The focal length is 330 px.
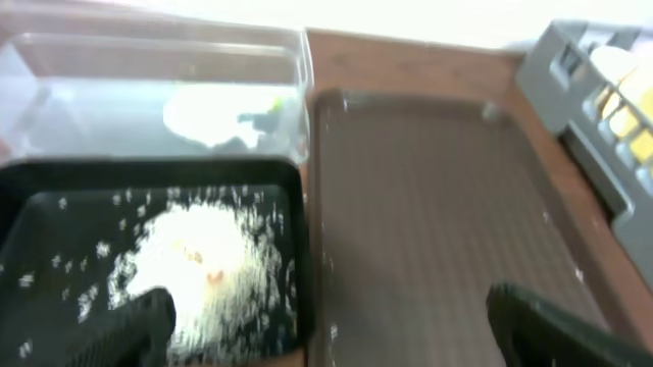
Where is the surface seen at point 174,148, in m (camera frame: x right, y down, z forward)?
(-0.173, -0.040, 0.369)

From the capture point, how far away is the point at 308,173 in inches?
14.83

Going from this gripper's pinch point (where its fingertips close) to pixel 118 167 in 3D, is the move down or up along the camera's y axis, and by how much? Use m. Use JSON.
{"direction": "up", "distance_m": 0.050}

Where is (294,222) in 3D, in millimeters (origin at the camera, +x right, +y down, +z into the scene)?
(-35, 39, 333)

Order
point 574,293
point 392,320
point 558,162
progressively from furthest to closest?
1. point 558,162
2. point 574,293
3. point 392,320

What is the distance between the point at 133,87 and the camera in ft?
1.39

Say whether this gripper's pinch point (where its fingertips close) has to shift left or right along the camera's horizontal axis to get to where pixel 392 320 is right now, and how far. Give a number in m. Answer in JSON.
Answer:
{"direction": "right", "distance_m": 0.056}

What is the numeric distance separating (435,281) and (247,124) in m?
0.27

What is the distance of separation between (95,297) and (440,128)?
16.81 inches

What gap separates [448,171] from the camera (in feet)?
1.34

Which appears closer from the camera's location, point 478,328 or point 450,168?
point 478,328

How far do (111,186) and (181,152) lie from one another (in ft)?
0.25

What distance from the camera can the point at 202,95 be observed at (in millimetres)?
422

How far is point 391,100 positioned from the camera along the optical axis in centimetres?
47.5

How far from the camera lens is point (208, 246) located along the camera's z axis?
0.30 meters

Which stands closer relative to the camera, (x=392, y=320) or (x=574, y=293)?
(x=392, y=320)

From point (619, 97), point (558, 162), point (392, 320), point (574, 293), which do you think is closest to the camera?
point (392, 320)

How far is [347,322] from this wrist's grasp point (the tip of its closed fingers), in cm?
20.6

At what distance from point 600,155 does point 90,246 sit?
0.57 metres

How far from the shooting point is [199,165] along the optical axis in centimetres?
33.2

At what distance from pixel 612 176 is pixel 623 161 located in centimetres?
2.1

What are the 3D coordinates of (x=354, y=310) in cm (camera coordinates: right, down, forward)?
(2.2, 11.1, 29.0)

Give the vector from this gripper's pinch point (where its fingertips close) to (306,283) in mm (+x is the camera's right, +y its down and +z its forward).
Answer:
(-19, 54, 195)

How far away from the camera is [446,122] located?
18.44 inches

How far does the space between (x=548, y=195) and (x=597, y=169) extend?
0.08 metres

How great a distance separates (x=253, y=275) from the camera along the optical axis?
11.67 inches

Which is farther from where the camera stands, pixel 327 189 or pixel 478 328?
pixel 327 189
